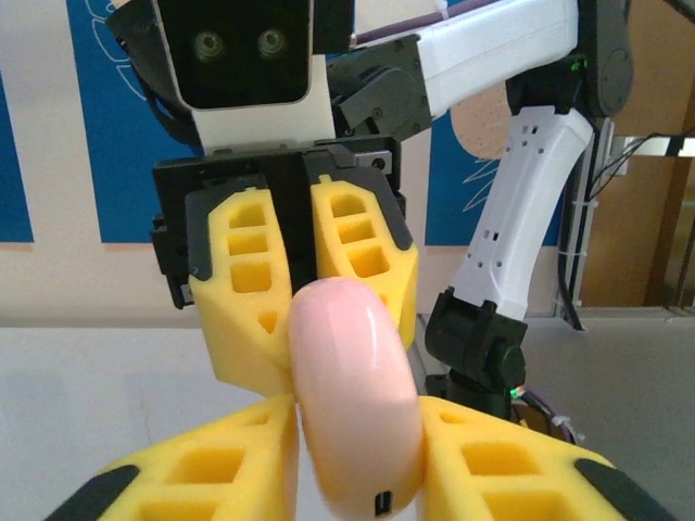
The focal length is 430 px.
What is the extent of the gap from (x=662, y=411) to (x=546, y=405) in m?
0.14

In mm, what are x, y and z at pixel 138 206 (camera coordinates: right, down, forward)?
(-352, -86, 710)

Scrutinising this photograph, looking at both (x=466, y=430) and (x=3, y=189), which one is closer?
(x=466, y=430)

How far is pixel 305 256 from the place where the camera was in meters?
0.17

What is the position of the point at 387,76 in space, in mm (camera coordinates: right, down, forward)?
(21, -100, 234)

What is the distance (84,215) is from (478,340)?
2.143 ft

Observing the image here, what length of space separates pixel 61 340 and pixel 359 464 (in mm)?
726

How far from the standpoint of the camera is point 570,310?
70.2 cm

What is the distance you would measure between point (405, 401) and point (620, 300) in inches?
32.77

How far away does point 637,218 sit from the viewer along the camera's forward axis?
0.71 metres

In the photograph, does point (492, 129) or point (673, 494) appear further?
point (492, 129)

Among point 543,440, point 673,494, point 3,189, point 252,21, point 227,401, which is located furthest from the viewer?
point 3,189

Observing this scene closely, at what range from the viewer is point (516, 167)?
0.39 meters

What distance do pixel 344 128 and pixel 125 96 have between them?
58.1 cm

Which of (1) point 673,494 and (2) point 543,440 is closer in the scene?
(2) point 543,440

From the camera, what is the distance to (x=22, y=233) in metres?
0.70

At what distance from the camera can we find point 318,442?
2.85 inches

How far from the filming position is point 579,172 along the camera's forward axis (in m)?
0.67

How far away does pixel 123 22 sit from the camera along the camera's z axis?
0.603ft

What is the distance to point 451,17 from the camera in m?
0.29

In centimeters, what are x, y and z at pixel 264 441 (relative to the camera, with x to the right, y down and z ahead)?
(-1.4, 3.0, 7.0)

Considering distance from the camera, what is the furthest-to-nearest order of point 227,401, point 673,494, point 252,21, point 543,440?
point 227,401, point 673,494, point 252,21, point 543,440

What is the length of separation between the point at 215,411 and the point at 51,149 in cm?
50.8
